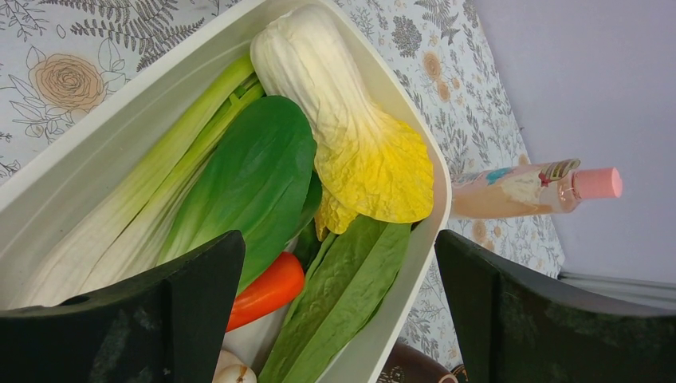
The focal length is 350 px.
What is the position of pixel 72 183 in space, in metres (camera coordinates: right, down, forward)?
(-0.172, -0.008, 0.219)

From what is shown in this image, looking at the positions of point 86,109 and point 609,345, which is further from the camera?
point 86,109

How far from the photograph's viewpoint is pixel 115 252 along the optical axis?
8.62 inches

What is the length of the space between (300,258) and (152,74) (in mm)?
193

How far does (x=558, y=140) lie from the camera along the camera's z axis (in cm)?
62.2

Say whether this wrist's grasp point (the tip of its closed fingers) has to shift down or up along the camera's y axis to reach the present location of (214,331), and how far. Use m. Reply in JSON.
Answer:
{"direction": "down", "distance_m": 0.028}

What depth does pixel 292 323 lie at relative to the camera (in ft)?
0.99

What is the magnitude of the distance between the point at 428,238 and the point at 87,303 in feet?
1.02

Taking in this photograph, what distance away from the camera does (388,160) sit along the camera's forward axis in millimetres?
300

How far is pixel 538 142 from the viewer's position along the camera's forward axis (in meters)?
0.65

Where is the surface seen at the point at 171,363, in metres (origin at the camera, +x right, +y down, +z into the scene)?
(-0.043, 0.043, 0.088)

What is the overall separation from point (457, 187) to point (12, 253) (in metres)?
0.42

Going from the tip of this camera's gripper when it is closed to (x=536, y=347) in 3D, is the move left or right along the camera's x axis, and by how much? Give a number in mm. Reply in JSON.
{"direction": "right", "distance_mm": 43}

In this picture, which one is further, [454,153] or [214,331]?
[454,153]

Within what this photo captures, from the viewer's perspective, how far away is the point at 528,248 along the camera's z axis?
0.64m

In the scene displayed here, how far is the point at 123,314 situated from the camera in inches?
2.71

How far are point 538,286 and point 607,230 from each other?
729mm

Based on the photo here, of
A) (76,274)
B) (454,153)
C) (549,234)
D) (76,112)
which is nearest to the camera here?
(76,274)

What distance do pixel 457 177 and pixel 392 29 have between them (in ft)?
0.70

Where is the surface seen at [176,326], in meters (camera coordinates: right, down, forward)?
(-0.044, 0.035, 0.090)

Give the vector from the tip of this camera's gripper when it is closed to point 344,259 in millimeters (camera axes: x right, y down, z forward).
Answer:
(4, 39, 159)

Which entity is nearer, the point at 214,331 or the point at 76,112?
the point at 214,331

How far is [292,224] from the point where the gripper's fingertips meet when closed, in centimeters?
9.5

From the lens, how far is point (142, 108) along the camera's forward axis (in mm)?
228

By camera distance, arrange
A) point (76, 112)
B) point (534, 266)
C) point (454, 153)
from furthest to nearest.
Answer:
point (534, 266), point (454, 153), point (76, 112)

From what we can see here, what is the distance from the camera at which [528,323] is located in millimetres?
77

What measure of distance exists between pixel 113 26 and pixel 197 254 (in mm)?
246
